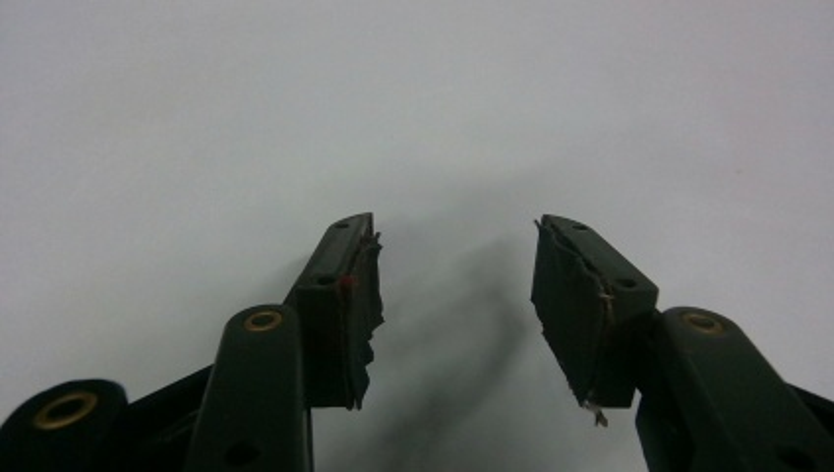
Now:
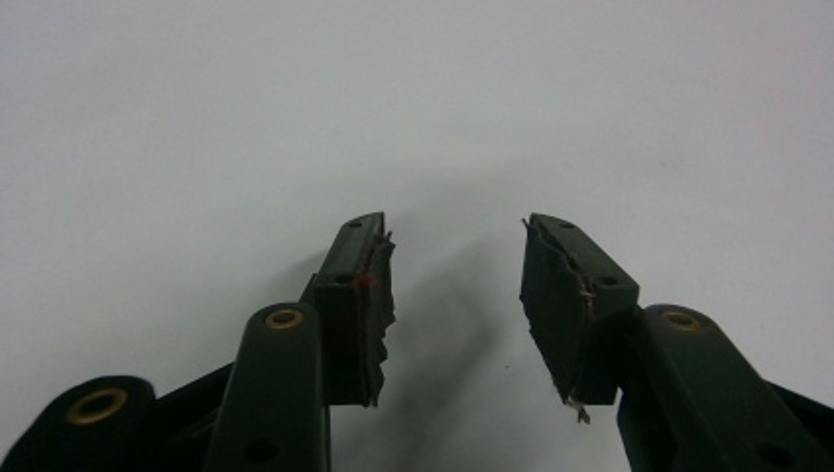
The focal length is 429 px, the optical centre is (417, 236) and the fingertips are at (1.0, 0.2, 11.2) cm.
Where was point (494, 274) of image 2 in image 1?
[513, 276]
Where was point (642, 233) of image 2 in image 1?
[684, 239]
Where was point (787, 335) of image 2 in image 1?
out of view
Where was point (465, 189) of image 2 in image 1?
[485, 191]
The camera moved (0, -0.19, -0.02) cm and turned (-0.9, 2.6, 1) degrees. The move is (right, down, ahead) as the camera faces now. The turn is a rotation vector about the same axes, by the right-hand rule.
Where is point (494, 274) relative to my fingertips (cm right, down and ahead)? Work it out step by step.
In image 1: (513, 276)
Lens distortion: small
Corrected for the turn = (513, 276) rotated by (0.9, -2.6, -1) degrees = (493, 267)
Shift in y = 267 - 274 = -7 px, too small to triangulate
Depth ~ 12.5 cm
Right of the camera = (x - centre x) * depth / focal length = (494 - 417) * 12.5 / 429 = 2.2 cm
Down from the camera = (y - centre y) * depth / focal length = (274 - 236) * 12.5 / 429 = 1.1 cm
From the fingertips = (right, down, depth) - fingertips = (2.2, 1.1, 12.5) - (1.0, 0.2, 11.2) = (1.2, 0.9, 1.3) cm
Would closing now pinch that exact spot? maybe
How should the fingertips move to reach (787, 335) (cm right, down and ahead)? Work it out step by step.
In image 1: out of view, so can't triangulate
Depth ~ 11.9 cm
Right of the camera = (x - centre x) * depth / focal length = (787 - 417) * 11.9 / 429 = 10.3 cm
Down from the camera = (y - centre y) * depth / focal length = (335 - 236) * 11.9 / 429 = 2.7 cm
From the fingertips = (right, down, depth) - fingertips = (10.3, 2.7, 11.9) - (1.0, 0.2, 11.2) = (9.3, 2.5, 0.7) cm
Would closing now pinch that exact spot? no
